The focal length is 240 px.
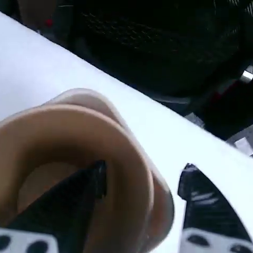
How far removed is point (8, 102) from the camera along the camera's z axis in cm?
23.5

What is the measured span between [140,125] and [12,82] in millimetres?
144

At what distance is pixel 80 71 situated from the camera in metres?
0.271

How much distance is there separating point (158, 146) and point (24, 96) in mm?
152

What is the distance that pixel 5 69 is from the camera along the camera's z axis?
9.73 inches

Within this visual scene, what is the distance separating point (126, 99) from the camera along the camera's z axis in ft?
0.902

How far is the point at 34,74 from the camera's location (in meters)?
0.254

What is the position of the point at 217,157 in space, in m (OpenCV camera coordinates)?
(0.106, 0.036, 0.284)

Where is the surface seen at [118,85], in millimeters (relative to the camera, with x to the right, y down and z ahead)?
(-10, -48, 279)

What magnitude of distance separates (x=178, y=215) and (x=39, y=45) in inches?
9.45

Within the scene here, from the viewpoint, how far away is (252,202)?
275 mm

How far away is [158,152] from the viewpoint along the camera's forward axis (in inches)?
10.28

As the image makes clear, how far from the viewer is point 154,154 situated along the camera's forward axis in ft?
0.847

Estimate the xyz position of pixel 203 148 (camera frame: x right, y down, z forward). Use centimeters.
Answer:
(9.0, 2.6, 28.2)

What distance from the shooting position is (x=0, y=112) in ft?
0.751
